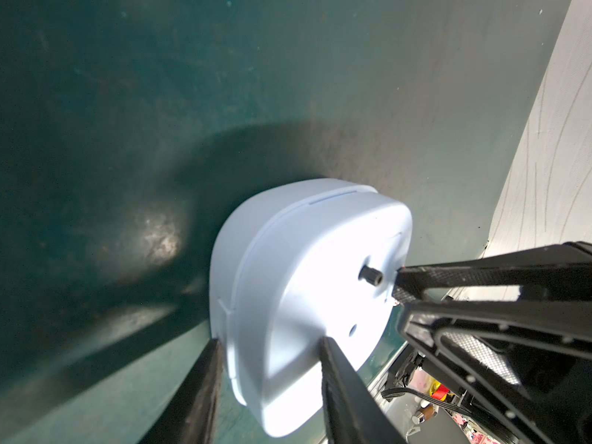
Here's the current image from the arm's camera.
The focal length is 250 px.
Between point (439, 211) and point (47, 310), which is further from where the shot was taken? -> Point (439, 211)
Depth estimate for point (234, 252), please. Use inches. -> 3.3 inches
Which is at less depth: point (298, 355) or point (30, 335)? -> Point (30, 335)
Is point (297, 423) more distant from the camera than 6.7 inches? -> No
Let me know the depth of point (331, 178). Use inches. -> 4.5 inches
